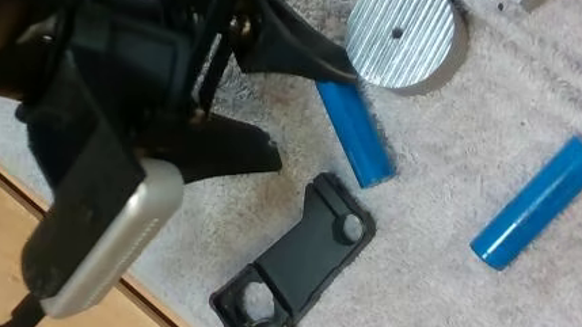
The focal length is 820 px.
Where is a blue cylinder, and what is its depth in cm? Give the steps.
Pixel: (578, 162)
Edge pixels: (524, 188), (554, 218)
Apparent span = sqrt((554 - 524)^2 + (218 - 188)^2) = 42 px
Actual span ≈ 1.7 cm
Depth = focal length * actual span / apparent span = 820 * 1.7 / 42 = 33.2 cm
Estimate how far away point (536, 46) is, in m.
0.365
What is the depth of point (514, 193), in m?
0.370
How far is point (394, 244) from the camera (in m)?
0.397
